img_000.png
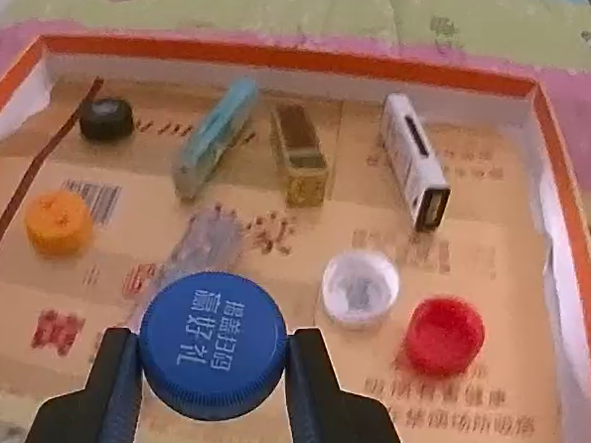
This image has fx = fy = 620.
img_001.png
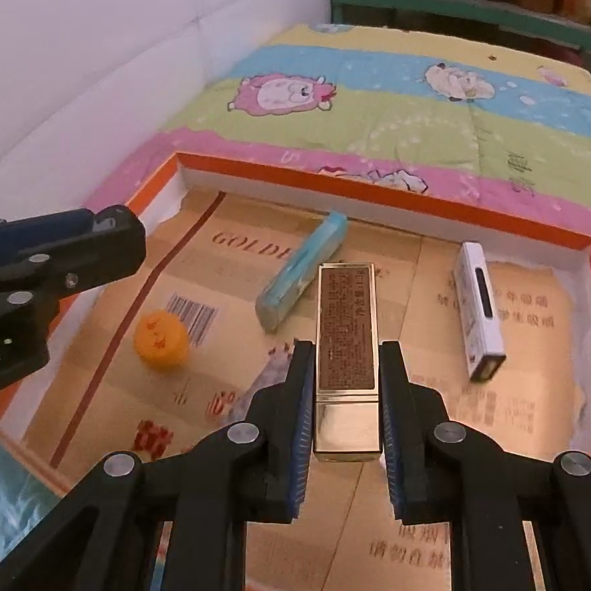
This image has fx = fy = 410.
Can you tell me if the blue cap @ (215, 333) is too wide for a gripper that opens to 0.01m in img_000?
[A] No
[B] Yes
B
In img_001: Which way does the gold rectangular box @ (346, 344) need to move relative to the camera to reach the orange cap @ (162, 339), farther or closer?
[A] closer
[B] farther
B
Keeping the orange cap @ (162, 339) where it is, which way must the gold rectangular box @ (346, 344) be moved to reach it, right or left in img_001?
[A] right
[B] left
B
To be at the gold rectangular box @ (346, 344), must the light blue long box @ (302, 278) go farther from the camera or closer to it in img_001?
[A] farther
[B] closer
B
